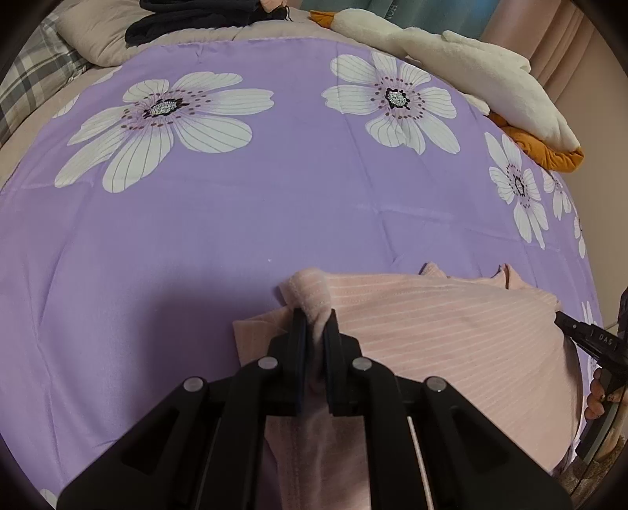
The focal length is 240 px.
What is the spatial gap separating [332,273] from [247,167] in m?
0.103

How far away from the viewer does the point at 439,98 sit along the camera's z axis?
30.5 centimetres

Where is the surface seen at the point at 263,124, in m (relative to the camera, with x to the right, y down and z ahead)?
(-0.050, -0.129, 0.207)

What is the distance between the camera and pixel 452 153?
0.910ft

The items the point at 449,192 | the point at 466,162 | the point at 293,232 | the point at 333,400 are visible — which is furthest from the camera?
the point at 466,162

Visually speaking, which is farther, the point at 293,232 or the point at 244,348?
the point at 293,232

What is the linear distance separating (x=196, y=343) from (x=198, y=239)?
0.060 m

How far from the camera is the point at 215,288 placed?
119mm

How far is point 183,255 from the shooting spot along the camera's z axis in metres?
0.122

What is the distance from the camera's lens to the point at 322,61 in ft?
0.925

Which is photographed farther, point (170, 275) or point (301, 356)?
point (170, 275)

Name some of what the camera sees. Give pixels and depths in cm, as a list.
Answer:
- purple flowered bedspread (274, 219): 15.3 cm

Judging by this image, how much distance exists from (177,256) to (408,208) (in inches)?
7.18

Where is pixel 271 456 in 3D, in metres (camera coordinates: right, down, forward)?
(-0.021, 0.096, 0.085)

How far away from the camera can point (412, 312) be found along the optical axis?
5.30 inches

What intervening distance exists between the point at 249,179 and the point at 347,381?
0.146m

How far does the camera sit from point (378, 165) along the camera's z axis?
0.718 ft

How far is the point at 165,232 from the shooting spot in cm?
12.5
